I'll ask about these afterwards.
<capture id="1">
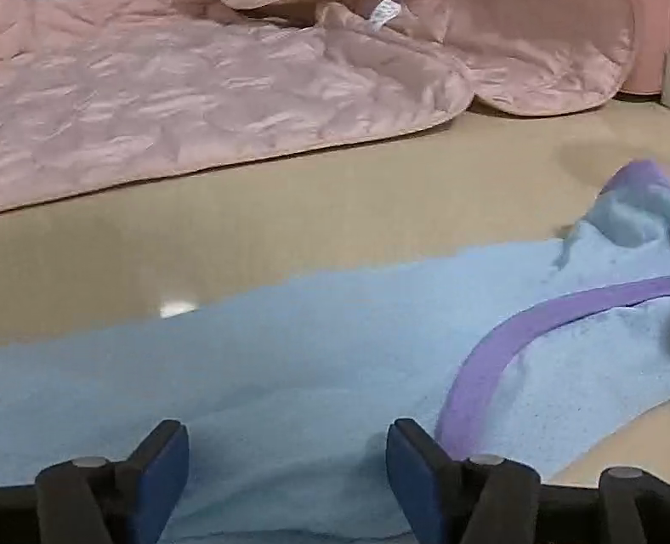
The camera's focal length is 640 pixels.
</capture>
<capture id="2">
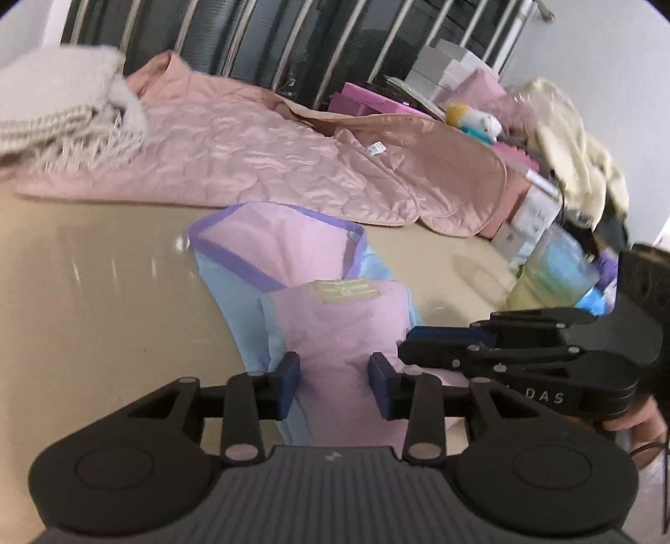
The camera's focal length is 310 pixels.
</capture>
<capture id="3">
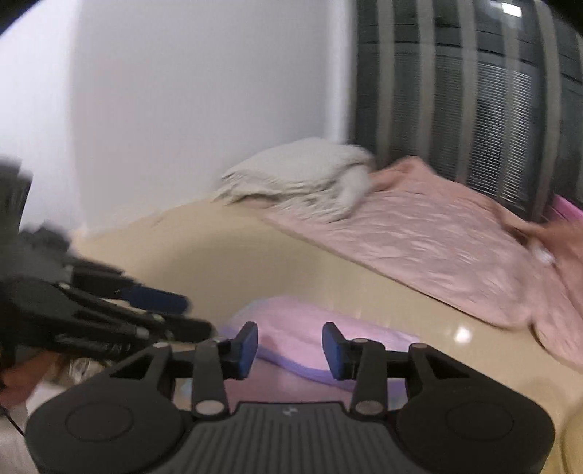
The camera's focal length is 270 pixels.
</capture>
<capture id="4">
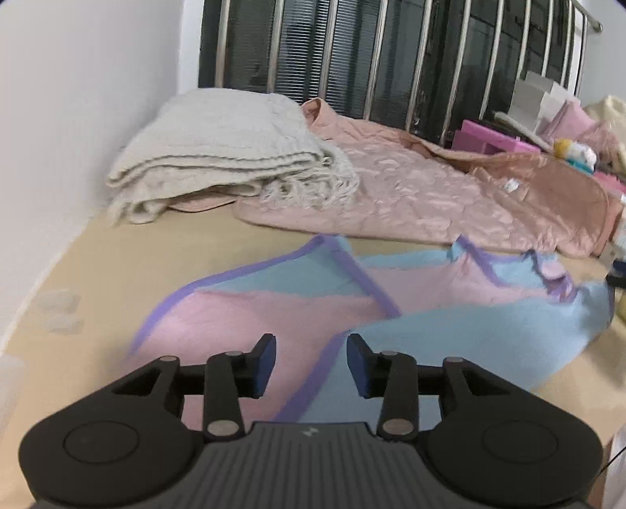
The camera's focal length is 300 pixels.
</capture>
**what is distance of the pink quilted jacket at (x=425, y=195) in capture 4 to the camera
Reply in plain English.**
The picture puts the pink quilted jacket at (x=425, y=195) in capture 4 at a depth of 0.478 meters.

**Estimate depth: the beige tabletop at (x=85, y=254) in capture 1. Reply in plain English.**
The beige tabletop at (x=85, y=254) in capture 1 lies at roughly 0.284 meters from the camera.

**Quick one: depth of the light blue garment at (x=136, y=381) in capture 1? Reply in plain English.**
The light blue garment at (x=136, y=381) in capture 1 lies at roughly 0.197 meters from the camera.

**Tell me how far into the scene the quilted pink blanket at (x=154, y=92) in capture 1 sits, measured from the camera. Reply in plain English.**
Relative to the camera, the quilted pink blanket at (x=154, y=92) in capture 1 sits at a depth of 0.494 meters.

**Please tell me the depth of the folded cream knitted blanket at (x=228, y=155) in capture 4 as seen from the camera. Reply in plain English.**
The range from the camera to the folded cream knitted blanket at (x=228, y=155) in capture 4 is 0.348 meters.

